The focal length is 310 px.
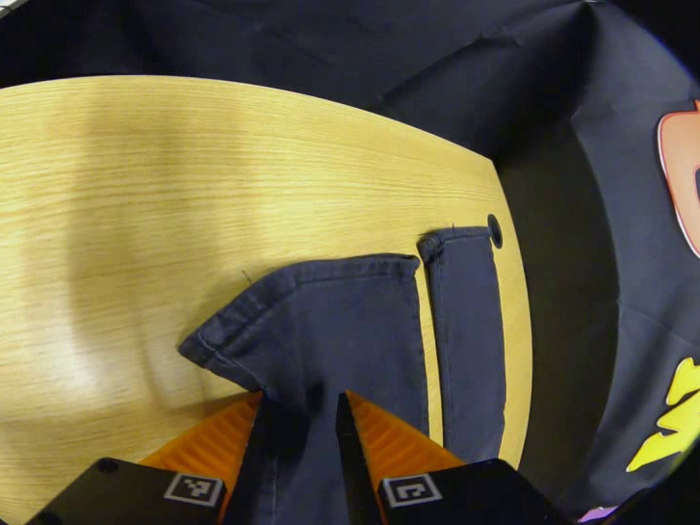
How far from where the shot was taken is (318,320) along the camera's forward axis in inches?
6.24

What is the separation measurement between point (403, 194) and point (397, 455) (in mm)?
220

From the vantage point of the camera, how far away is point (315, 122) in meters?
0.197

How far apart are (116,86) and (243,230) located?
0.124m

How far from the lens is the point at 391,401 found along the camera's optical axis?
0.186 m

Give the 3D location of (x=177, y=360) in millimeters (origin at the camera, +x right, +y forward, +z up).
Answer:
(-73, 111, -48)

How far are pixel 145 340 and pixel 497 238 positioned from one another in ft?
1.426

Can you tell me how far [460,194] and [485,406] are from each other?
28.0 centimetres

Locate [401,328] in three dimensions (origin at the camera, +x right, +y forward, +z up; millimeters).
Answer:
(36, 204, -51)

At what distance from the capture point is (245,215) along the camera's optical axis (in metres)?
0.149

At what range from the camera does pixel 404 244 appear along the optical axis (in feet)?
0.784

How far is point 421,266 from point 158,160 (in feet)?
0.674

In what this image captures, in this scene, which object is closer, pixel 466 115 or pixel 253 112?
pixel 253 112

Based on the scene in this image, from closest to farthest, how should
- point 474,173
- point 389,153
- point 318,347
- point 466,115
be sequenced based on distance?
point 318,347, point 389,153, point 474,173, point 466,115

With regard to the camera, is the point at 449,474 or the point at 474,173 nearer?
the point at 449,474

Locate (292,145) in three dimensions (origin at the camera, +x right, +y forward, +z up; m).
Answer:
(-0.034, 0.179, 0.084)

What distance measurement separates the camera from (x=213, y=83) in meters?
0.146

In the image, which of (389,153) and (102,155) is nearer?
(102,155)

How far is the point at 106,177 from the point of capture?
3.99 inches

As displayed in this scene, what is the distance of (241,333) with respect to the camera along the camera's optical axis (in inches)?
5.09

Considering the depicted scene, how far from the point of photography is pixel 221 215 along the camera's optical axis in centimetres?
14.0

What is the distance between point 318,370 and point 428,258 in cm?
14.7

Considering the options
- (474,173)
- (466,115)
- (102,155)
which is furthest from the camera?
(466,115)
